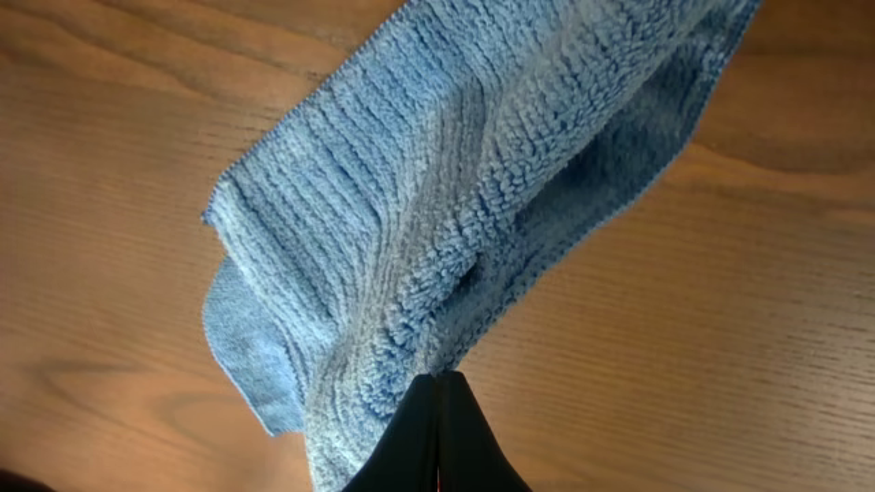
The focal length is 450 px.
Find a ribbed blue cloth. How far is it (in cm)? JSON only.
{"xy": [502, 116], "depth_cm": 13.5}
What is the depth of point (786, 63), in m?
0.140
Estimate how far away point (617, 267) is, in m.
0.185
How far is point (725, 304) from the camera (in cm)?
18.4
